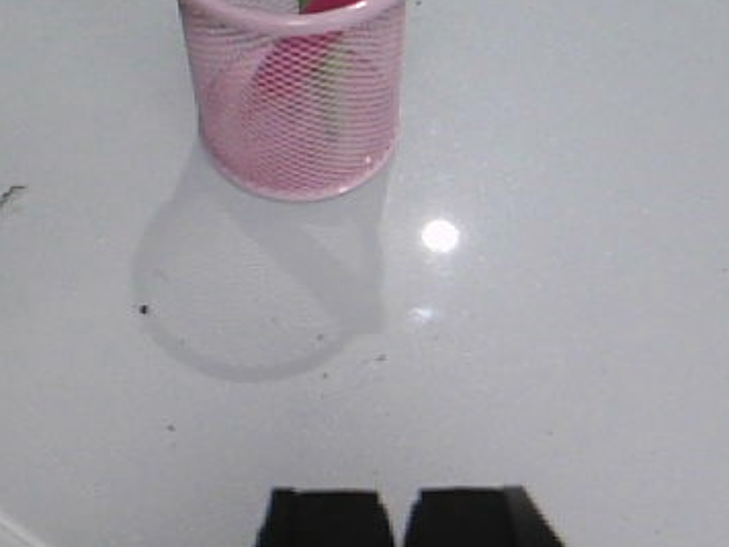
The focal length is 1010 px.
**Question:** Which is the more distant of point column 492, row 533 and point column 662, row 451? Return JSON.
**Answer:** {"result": "point column 662, row 451"}

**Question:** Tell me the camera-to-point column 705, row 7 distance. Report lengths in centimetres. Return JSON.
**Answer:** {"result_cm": 45.4}

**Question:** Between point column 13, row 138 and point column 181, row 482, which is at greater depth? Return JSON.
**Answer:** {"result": "point column 13, row 138"}

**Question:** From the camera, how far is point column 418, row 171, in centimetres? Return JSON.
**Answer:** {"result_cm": 40.4}

